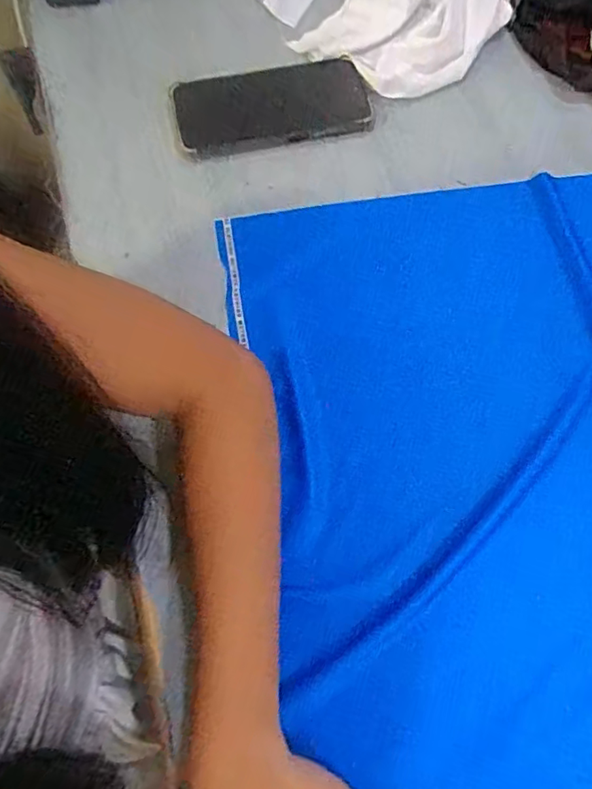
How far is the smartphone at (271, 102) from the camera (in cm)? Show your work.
Opposite edges: (175, 123), (367, 91)
Physical size parallel to the image plane ≈ 17.6 cm
Size in pixels = √((367 − 175)² + (123 − 91)²) = 195 px
Focal length ≈ 520 px
Depth = focal length × physical size / size in pixels = 520 × 17.6 / 195 = 46.9 cm
